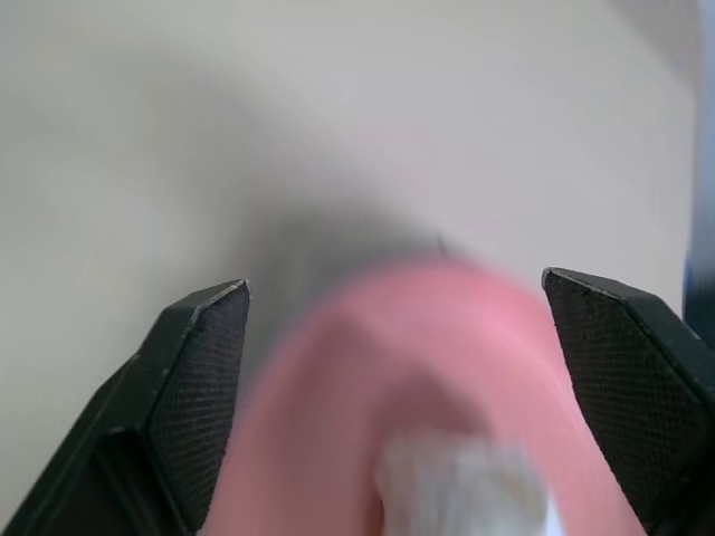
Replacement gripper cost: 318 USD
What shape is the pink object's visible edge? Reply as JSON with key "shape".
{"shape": "rounded"}
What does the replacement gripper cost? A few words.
318 USD
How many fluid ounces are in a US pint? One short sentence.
A US pint has 16 US fluid ounces.
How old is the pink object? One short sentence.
I can't tell its age from the photo.
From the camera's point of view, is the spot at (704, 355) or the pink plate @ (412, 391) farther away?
the pink plate @ (412, 391)
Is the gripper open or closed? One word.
Open
